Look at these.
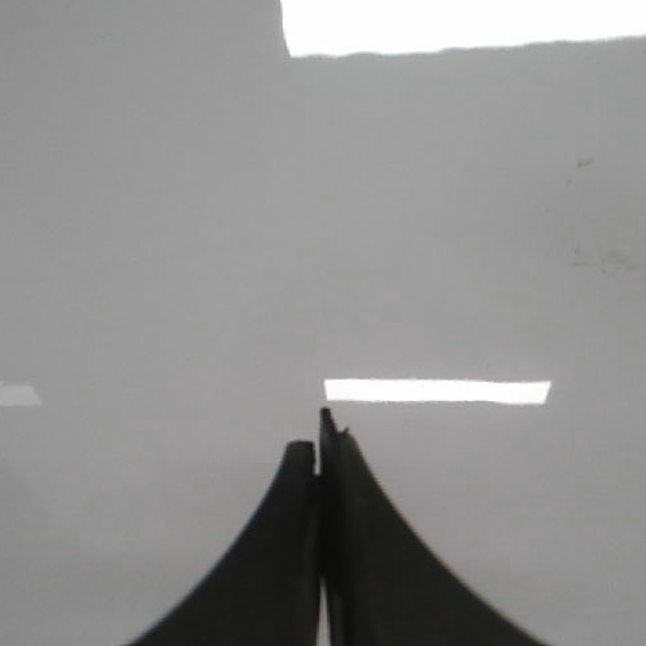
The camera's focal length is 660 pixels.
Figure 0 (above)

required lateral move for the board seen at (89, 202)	left
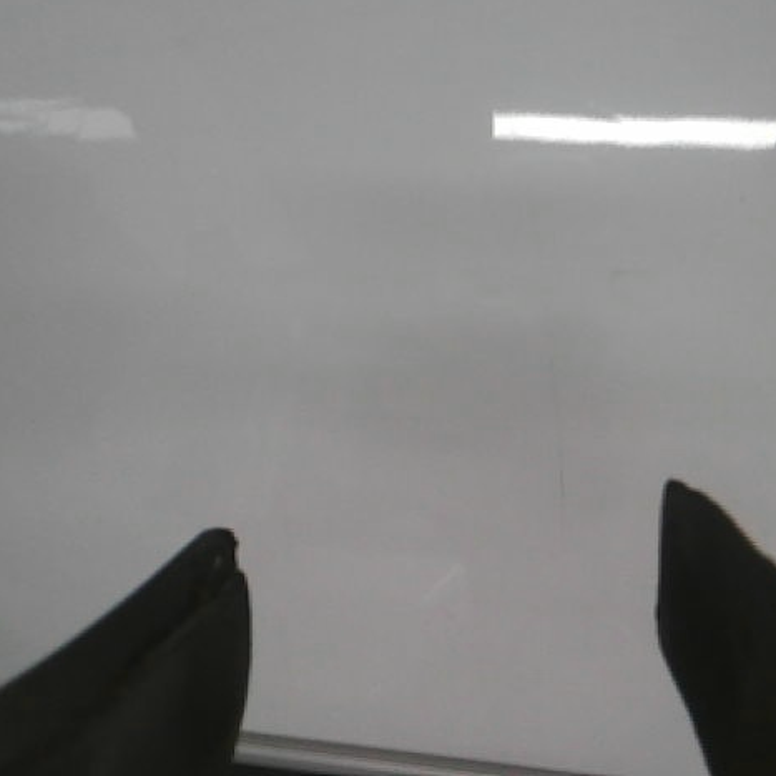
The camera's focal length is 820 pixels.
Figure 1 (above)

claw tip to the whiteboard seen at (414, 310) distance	242 mm
